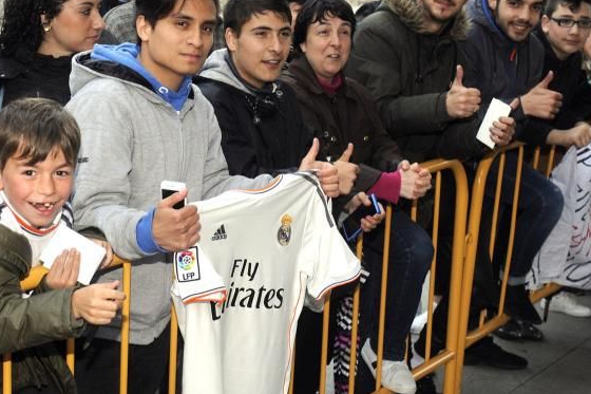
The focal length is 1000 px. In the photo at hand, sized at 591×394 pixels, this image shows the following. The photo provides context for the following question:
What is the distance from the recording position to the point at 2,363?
256cm

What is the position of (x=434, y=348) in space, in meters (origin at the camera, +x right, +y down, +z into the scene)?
(0.71, 0.77, 5.15)

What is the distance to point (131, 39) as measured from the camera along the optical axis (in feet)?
16.7

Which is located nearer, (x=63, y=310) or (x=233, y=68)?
(x=63, y=310)

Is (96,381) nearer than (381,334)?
Yes

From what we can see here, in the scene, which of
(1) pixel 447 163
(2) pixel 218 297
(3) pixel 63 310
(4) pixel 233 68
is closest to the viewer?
(3) pixel 63 310

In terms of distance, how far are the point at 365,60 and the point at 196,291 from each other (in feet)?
6.80

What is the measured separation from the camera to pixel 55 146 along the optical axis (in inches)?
103

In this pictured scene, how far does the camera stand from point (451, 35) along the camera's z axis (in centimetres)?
496

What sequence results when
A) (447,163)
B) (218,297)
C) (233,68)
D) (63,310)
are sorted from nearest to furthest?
(63,310) < (218,297) < (233,68) < (447,163)

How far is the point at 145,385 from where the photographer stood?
3209 mm

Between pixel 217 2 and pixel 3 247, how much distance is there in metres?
1.36

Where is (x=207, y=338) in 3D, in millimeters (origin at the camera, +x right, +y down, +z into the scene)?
(-269, 431, 3050)

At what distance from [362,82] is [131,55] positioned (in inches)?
66.7

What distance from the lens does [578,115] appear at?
5.84m

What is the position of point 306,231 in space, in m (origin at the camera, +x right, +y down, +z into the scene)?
(0.04, 0.12, 3.42)

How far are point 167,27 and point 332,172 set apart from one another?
0.77 meters

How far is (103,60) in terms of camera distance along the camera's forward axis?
3134 mm

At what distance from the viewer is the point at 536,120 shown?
5.23 metres

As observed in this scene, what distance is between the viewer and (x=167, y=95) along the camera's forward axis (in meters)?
3.17

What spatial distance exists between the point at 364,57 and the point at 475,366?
1925 millimetres

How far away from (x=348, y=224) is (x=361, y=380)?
840mm

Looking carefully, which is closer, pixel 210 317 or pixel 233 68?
pixel 210 317
